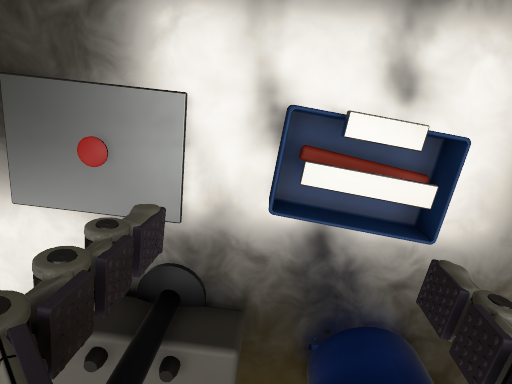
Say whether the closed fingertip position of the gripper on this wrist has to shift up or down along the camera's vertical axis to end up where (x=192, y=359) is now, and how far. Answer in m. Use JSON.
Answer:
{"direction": "down", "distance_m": 0.198}

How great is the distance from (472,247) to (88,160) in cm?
57.1

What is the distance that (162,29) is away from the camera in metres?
0.43

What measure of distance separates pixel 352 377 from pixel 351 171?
0.28m

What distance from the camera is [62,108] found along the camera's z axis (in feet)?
1.49

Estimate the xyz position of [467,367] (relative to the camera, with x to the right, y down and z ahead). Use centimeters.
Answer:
(6.9, 5.7, 10.7)

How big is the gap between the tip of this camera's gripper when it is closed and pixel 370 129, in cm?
26.3

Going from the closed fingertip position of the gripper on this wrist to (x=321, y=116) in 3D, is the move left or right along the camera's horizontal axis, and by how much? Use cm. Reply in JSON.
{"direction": "right", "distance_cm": 7.2}

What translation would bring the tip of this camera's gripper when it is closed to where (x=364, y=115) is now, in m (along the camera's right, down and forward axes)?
(0.103, -0.112, 0.214)

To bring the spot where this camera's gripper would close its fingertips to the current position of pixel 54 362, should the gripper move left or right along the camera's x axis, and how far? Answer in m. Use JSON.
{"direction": "left", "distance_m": 0.067}

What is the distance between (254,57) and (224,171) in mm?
159

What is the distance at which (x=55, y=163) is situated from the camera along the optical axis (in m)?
0.47

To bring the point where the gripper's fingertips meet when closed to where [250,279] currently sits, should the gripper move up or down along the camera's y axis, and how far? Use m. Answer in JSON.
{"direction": "down", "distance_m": 0.110}

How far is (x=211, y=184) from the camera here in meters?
0.48

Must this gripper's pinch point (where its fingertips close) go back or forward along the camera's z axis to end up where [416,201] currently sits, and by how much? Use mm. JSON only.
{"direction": "forward", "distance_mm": 243}

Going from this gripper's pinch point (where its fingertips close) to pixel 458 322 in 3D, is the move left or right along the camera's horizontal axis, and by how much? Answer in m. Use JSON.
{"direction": "right", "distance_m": 0.060}

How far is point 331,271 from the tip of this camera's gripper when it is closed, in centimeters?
38.5

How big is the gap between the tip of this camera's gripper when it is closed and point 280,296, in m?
0.40

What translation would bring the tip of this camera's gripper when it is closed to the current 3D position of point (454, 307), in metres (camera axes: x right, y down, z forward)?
(0.057, 0.015, -0.026)

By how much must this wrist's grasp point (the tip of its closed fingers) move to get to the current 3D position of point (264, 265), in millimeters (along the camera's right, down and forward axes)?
(-3, 86, 362)
